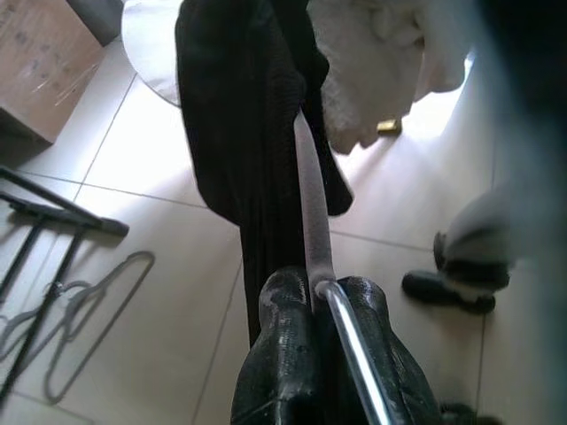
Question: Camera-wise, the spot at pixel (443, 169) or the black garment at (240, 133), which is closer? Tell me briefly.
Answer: That's the black garment at (240, 133).

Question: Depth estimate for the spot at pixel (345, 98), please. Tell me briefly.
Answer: The depth is 0.464 meters.

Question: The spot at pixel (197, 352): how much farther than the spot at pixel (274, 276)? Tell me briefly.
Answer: 0.711 meters more distance.

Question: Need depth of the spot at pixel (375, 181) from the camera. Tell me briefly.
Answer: Roughly 0.893 meters from the viewpoint.

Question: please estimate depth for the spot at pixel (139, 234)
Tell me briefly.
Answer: The depth is 0.917 meters.

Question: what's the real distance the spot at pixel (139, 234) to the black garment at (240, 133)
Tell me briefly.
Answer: approx 0.834 meters

